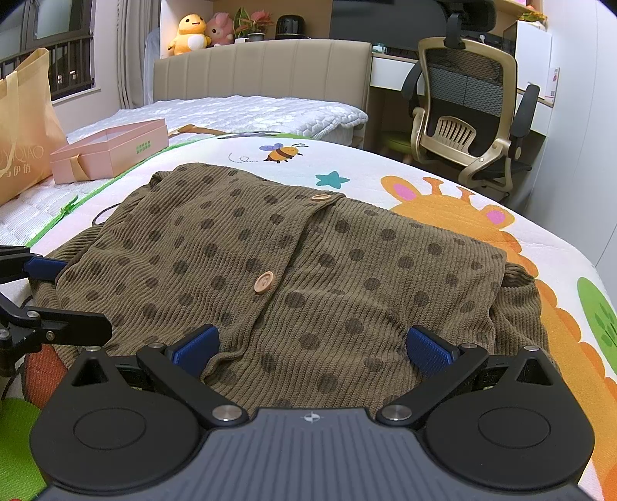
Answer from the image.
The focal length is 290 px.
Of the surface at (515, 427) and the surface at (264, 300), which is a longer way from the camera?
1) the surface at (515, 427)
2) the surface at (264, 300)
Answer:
2
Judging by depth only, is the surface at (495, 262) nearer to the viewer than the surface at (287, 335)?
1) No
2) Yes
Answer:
1
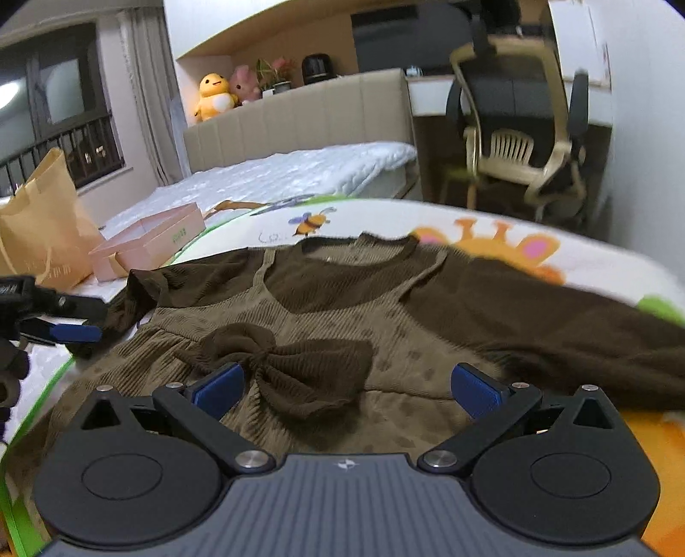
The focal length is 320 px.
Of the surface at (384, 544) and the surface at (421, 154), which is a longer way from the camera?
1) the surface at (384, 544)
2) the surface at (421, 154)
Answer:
2
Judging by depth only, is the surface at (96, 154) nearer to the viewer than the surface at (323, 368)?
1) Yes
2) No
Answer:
2
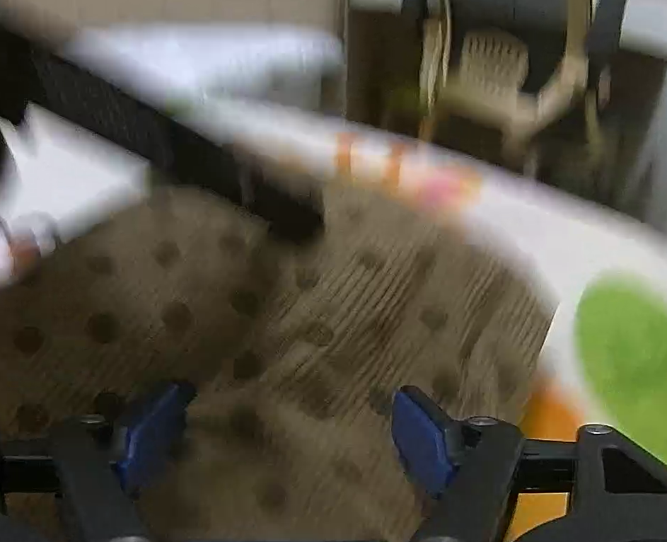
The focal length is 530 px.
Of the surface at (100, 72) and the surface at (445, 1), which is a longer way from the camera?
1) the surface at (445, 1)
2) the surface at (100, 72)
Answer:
1
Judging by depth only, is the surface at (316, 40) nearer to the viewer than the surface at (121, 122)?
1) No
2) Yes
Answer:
1
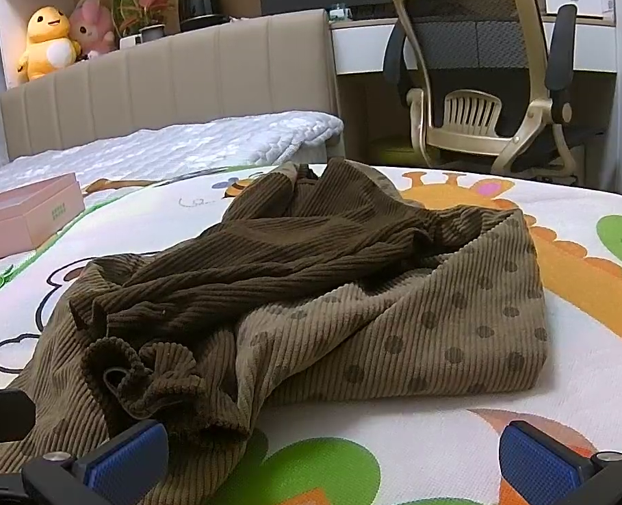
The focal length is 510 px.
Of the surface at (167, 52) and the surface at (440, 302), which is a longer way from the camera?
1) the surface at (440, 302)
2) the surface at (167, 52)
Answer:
2
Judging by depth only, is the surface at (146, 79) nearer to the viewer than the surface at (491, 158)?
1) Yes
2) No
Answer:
2
